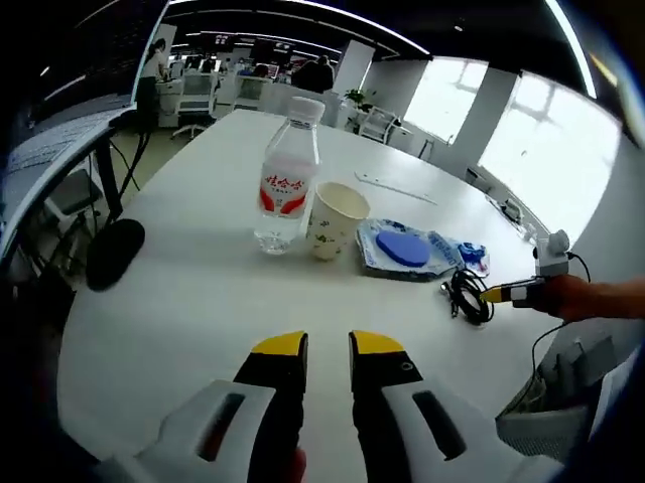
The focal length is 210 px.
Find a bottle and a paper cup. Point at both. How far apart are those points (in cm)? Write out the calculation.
Bottle: pixel (292, 160), depth ≈ 17.6 cm
Paper cup: pixel (326, 223), depth ≈ 23.0 cm
Difference across the image ≈ 6.0 cm
Depth difference = 23.0 − 17.6 = 5.4 cm
Total distance = √(difference across the image² + depth difference²) = √(6.0² + 5.4²) = 8.1 cm
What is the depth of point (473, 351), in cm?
22.0
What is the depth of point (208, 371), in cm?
12.8
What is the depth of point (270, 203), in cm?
19.9
